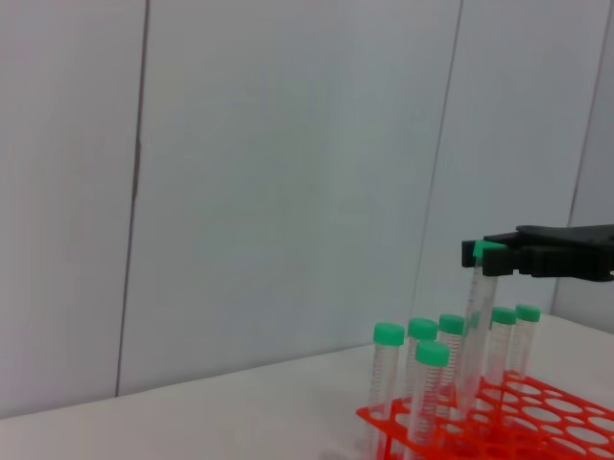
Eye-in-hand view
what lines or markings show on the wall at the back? Thin near-vertical seams divide the plain pale grey wall into panels.
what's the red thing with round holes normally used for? Holding tubes upright
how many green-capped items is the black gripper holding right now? Just one
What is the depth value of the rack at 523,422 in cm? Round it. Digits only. 47
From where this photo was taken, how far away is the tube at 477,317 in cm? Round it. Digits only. 43
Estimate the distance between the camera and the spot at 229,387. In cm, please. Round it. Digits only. 55
